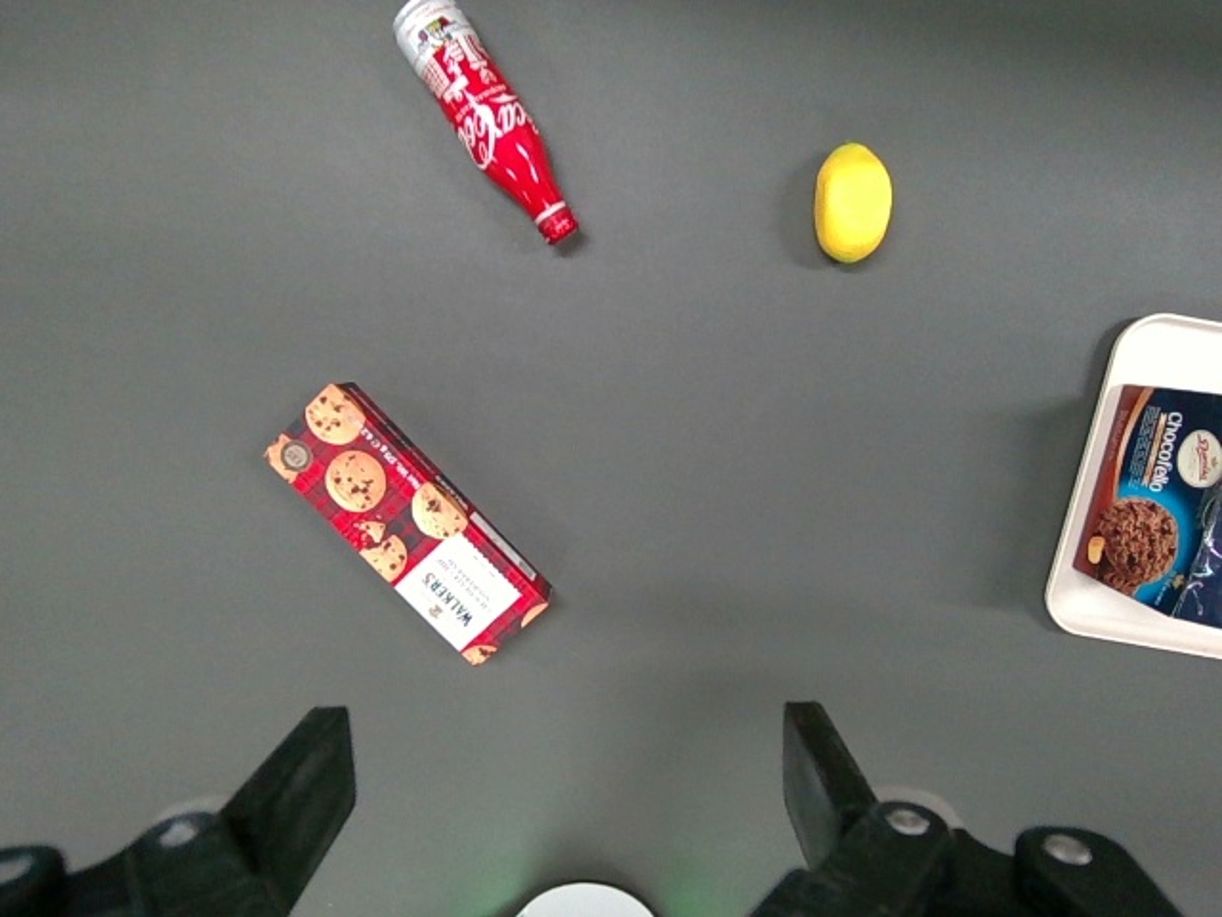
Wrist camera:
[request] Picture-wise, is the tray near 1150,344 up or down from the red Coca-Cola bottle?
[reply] down
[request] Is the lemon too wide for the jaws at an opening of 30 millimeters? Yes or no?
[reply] yes
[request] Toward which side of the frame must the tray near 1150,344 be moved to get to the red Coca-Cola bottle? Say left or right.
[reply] left
